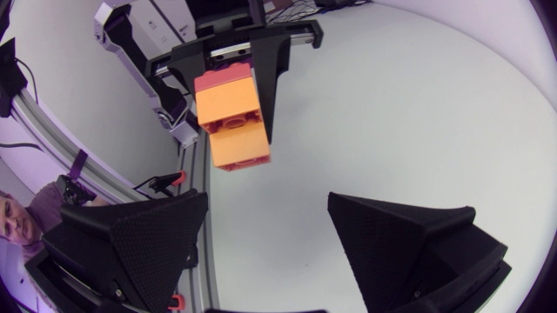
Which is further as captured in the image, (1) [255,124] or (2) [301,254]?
(2) [301,254]

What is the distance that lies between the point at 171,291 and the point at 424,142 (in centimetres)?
35.0

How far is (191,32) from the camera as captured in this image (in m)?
2.241

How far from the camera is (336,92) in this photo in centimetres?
41.2

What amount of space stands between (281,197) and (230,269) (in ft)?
0.488

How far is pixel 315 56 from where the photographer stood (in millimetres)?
556

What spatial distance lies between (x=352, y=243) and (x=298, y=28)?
0.168 metres

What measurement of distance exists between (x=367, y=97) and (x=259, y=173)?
0.864ft

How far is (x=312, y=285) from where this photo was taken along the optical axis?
0.208m

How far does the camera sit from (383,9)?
1.951 feet

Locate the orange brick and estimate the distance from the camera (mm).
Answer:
(233,123), 103 mm

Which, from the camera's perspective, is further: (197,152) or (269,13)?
(269,13)

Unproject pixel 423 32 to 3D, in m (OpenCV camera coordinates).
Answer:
(0.470, -0.352, 0.398)

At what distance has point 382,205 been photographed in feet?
0.208

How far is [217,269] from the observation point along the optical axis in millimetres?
279

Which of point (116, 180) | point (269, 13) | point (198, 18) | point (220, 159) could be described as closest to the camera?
point (220, 159)

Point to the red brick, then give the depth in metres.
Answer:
[222,80], 0.097 metres

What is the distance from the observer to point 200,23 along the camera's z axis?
0.424 ft

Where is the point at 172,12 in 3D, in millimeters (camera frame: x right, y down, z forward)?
(-1326, -1805, 1976)
